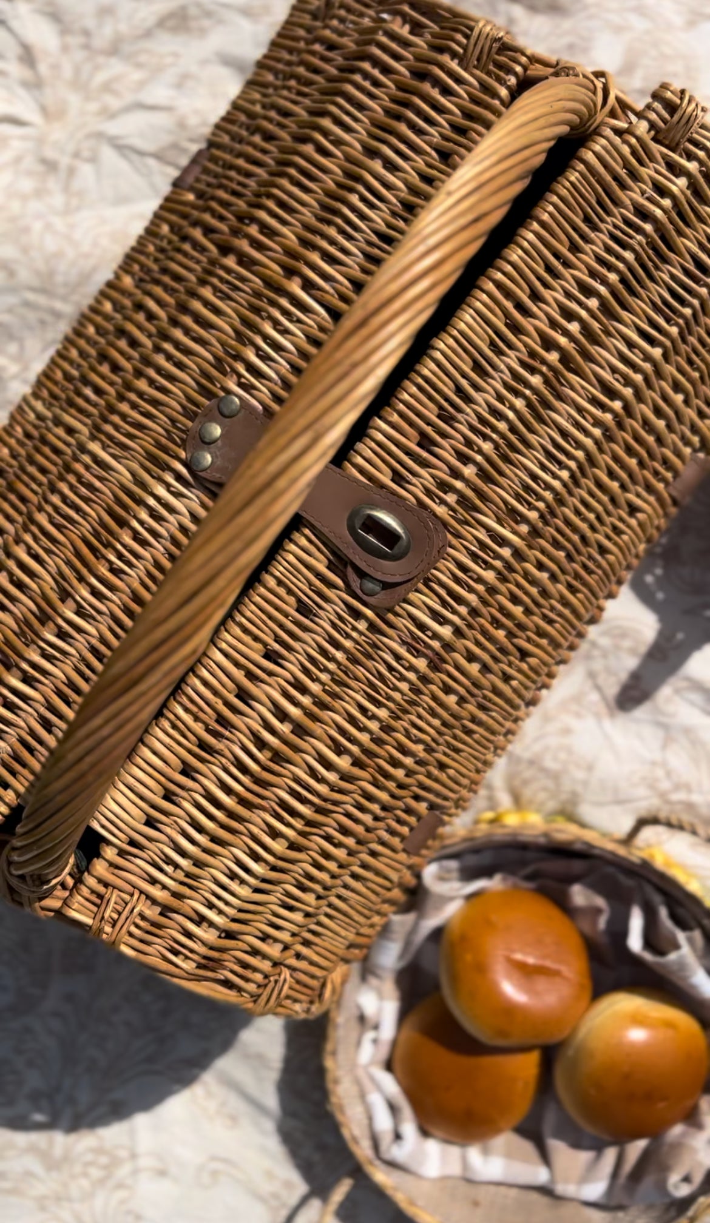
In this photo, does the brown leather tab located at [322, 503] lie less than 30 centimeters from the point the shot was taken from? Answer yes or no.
no
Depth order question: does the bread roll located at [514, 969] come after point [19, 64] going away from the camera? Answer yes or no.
no
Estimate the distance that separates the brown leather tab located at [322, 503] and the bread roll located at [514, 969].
Estimated: 30 centimeters.
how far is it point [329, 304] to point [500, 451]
That's roughly 9 centimeters.
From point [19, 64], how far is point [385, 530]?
It comes to 46 centimeters.
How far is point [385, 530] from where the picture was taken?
Maybe 51 centimeters.
